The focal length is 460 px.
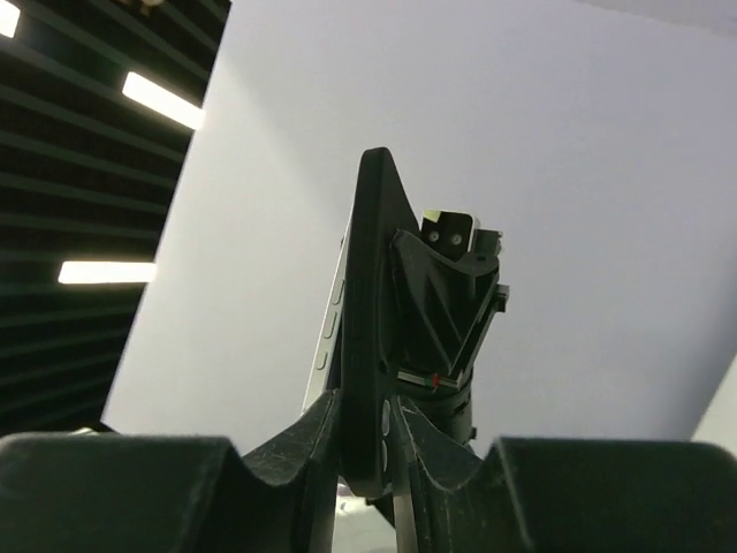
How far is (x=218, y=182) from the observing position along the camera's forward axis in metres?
0.836

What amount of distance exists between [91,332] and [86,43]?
58.03 inches

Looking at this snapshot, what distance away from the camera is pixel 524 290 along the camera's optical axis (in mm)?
708

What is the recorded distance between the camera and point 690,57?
65.5 cm

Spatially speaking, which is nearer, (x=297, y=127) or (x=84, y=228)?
(x=297, y=127)

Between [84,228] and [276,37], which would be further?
[84,228]

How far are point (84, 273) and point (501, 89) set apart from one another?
2.288 meters

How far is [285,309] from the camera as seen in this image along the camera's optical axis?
2.613 feet

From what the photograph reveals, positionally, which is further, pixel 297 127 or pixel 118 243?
pixel 118 243

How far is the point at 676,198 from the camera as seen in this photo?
66.0 cm

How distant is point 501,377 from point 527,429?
0.089m

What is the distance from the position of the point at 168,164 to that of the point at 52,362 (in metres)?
1.221

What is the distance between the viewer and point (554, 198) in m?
0.700

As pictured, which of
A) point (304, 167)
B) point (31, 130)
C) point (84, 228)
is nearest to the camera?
point (304, 167)

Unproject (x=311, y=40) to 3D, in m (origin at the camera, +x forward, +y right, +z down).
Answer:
(0.801, -0.097, -0.416)

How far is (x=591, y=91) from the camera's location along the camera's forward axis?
0.691 metres

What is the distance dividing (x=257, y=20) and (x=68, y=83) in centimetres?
150.5

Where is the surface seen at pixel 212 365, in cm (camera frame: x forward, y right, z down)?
(82.7, -28.1, 16.6)

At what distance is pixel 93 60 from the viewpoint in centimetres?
190.6

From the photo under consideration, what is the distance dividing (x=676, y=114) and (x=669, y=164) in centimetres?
7.4

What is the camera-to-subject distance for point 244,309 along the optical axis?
815 mm

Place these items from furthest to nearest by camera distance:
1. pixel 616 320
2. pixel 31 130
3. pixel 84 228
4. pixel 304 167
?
pixel 84 228
pixel 31 130
pixel 304 167
pixel 616 320

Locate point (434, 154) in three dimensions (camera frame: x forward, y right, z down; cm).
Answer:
(74.4, 11.3, -19.7)
